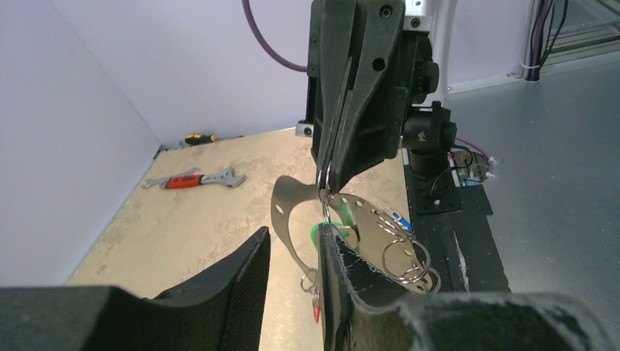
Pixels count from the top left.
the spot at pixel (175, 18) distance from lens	72.4 centimetres.
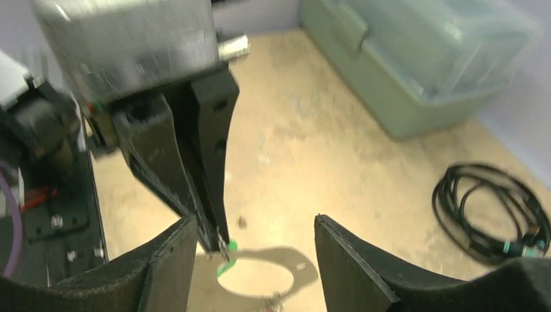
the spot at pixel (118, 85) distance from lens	8.7 centimetres.
